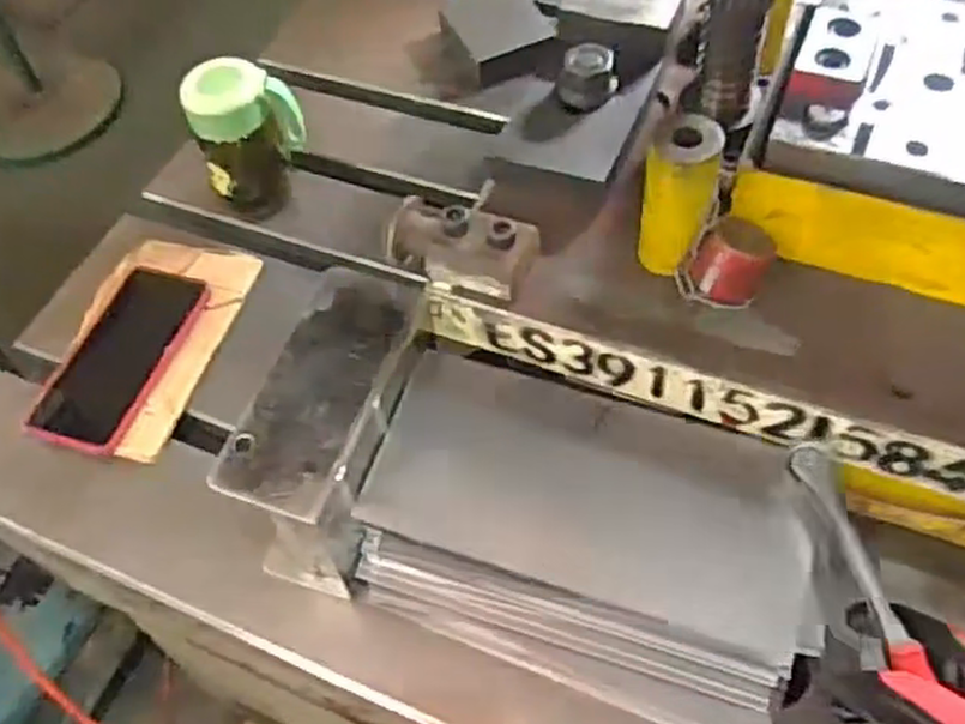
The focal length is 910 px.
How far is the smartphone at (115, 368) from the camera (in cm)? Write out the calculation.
Edge pixels: (179, 275), (64, 438)
Actual size parallel to the image plane ≈ 15.2 cm
Size in pixels = sqrt((179 - 64)^2 + (438 - 275)^2) = 199 px
Distance = focal length * actual size / size in pixels = 910 * 15.2 / 199 = 69.5 cm
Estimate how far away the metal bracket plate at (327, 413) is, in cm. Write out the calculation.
Edge pixels: (359, 271), (271, 576)
Actual size parallel to the image plane ≈ 20.3 cm
Size in pixels = sqrt((359 - 271)^2 + (576 - 271)^2) = 317 px
Distance = focal length * actual size / size in pixels = 910 * 20.3 / 317 = 58.3 cm
